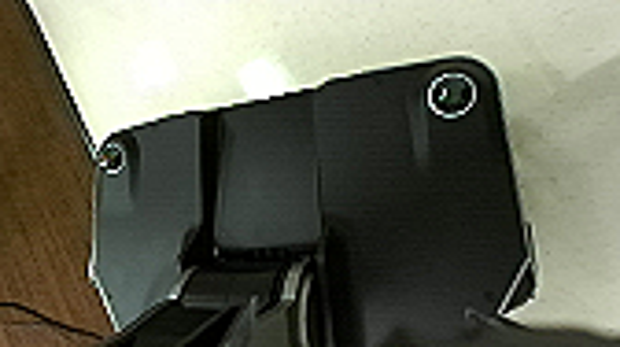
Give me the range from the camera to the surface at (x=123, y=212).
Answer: Approximately 55.2cm.
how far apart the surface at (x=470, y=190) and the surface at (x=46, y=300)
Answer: Approximately 123.9cm.
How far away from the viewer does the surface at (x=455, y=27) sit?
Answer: Approximately 68.1cm.
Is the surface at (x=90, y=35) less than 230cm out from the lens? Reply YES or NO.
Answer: YES.
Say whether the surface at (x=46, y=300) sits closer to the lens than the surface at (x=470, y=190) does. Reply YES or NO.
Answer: NO.
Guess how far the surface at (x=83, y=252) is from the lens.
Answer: Approximately 97.1cm.
